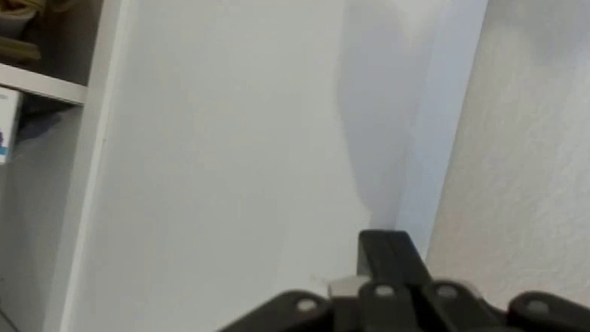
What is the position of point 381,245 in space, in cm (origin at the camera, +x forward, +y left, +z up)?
(15.4, -2.4, -2.2)

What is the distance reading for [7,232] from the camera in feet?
2.19

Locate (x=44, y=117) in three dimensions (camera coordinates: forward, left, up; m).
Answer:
(0.570, 0.258, 0.050)

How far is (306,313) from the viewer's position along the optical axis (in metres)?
0.11

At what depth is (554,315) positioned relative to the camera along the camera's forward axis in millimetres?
115

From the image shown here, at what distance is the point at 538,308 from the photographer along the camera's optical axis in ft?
0.39

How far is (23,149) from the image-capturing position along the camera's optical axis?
0.63 meters

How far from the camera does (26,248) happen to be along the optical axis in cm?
62.0

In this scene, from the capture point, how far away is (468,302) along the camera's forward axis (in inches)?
4.81

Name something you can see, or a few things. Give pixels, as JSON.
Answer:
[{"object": "paper-bag-side door", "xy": [232, 130]}, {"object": "bare wall", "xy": [556, 160]}]

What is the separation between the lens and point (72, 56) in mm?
563
